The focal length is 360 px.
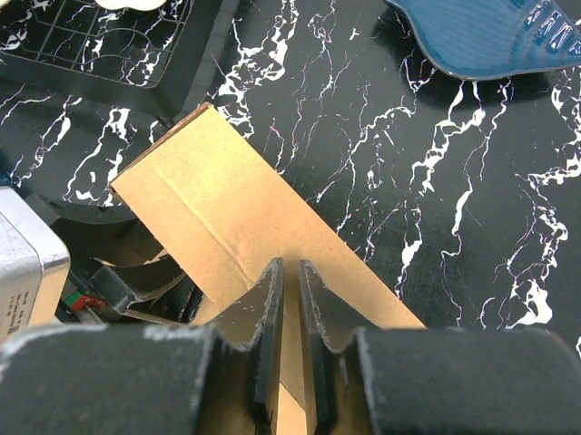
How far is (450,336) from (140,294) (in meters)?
0.163

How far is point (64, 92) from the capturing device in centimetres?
37.2

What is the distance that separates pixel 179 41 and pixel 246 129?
0.099 meters

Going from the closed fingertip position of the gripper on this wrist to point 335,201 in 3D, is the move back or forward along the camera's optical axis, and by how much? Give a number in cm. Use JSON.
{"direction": "forward", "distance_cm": 19.7}

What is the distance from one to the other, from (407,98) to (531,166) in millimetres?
142

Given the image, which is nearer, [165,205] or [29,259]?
[29,259]

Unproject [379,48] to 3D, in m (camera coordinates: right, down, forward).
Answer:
(0.093, -0.188, 0.383)

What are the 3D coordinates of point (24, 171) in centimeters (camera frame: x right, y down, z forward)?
(-27.1, -5.0, 35.3)

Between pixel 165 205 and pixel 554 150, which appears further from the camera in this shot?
pixel 554 150

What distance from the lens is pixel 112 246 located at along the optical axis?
0.197 m

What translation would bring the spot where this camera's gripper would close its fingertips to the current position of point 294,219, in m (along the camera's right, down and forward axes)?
(0.002, -0.020, 0.008)

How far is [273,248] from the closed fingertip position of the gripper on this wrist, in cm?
1.1

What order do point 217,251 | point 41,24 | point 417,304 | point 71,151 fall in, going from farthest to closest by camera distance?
point 41,24
point 71,151
point 417,304
point 217,251

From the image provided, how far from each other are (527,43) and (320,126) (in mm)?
238

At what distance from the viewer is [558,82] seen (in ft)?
1.229

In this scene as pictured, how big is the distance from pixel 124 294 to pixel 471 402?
16.0 cm

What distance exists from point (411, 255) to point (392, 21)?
0.261m

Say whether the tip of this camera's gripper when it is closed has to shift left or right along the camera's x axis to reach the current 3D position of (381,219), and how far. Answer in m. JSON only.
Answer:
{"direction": "right", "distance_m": 0.086}

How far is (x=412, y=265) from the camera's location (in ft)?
1.090

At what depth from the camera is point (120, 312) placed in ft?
0.533

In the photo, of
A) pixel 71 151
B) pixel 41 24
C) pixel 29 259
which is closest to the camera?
pixel 29 259

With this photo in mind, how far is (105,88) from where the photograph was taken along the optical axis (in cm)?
30.6

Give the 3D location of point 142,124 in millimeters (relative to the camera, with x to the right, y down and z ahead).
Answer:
(-155, -100, 364)

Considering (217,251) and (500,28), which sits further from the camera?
(500,28)

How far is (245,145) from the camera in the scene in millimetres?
168

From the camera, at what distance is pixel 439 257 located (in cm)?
33.4

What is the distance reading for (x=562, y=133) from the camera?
36.1 cm
